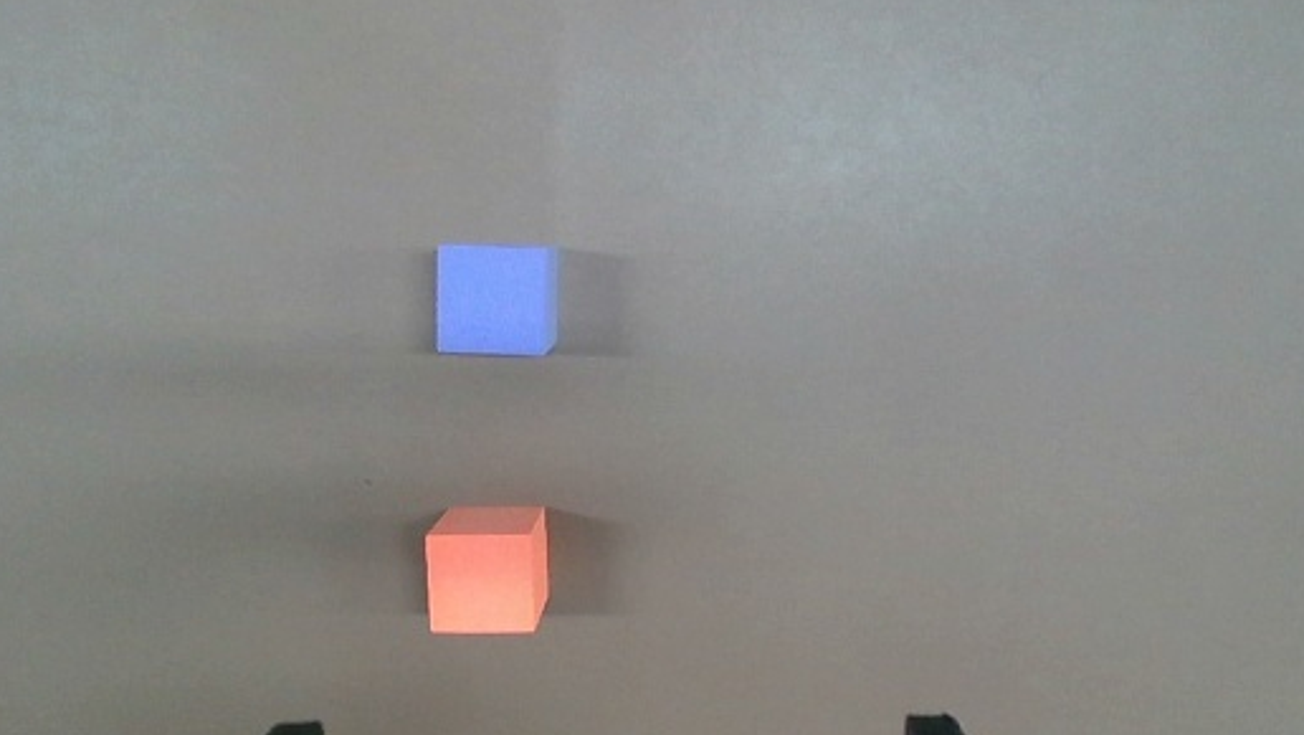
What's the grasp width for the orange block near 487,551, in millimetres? Roughly 68 mm.
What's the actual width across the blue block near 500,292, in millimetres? Just about 64 mm.
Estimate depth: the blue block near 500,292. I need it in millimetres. I'd estimate 543 mm.
